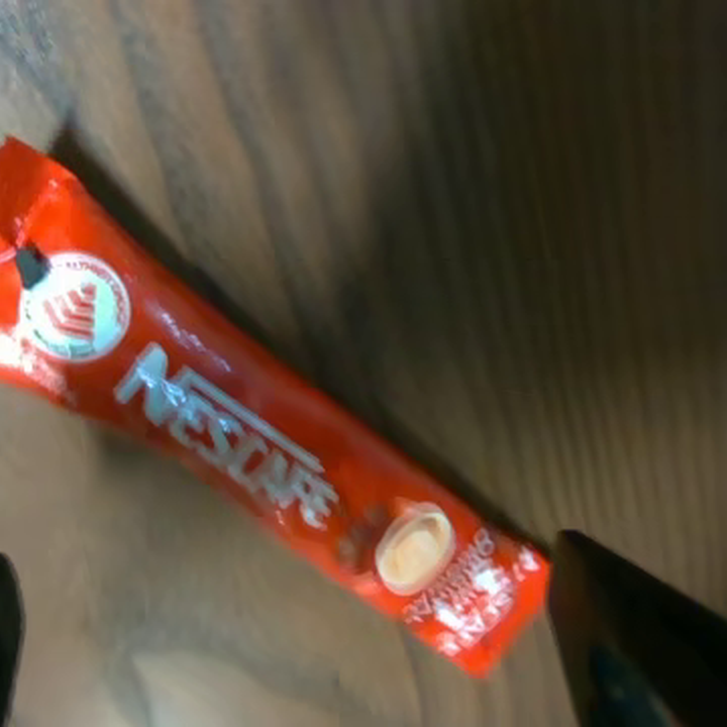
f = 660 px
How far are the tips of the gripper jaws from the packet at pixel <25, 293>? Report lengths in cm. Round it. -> roughly 6 centimetres
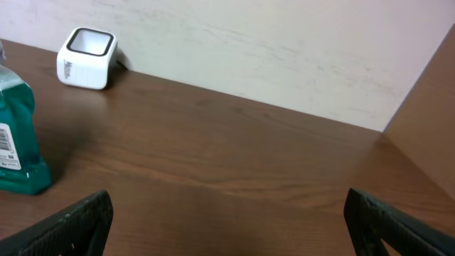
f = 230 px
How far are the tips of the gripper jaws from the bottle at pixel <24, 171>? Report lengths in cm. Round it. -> roughly 23 centimetres
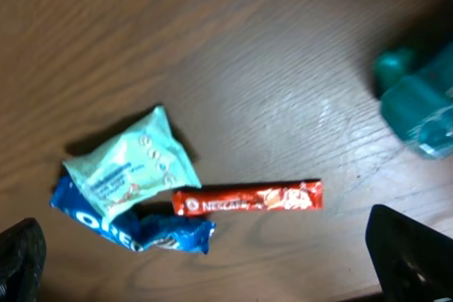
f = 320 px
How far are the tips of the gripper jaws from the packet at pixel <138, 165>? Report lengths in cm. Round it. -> roughly 22 centimetres
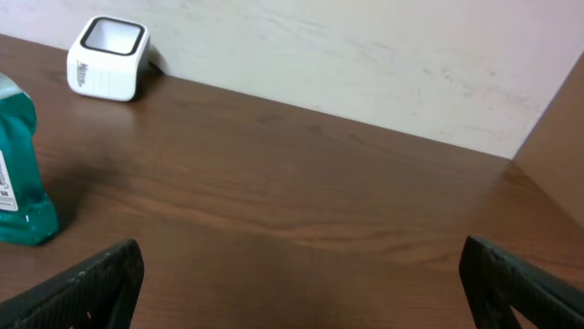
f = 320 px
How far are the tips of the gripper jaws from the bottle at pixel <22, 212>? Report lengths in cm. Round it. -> roughly 23 centimetres
